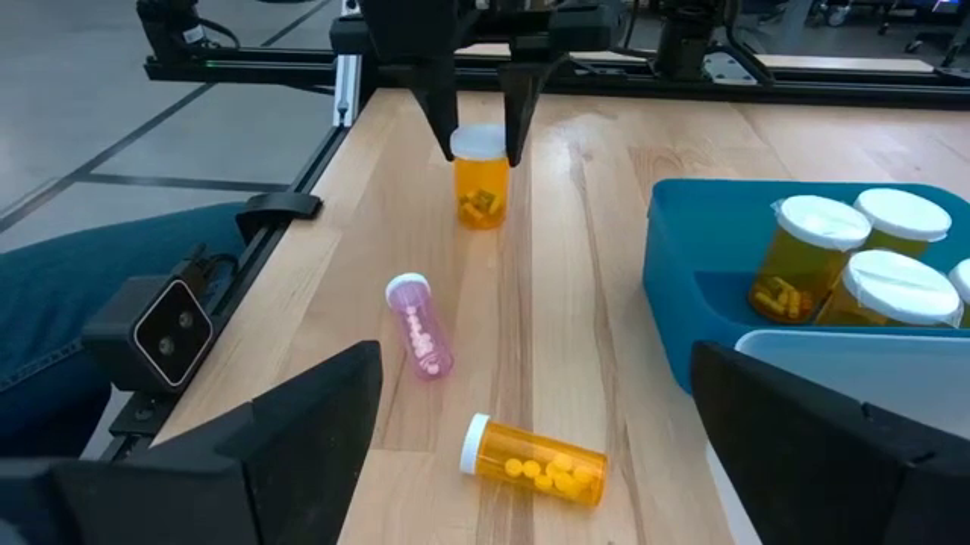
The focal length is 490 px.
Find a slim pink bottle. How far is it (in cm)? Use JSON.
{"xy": [409, 289], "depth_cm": 28.7}
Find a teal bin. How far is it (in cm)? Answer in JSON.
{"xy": [713, 214], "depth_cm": 31.1}
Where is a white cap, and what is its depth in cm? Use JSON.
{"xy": [823, 221], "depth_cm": 26.5}
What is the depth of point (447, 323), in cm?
30.0
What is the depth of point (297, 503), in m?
0.07
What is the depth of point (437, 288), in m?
0.32
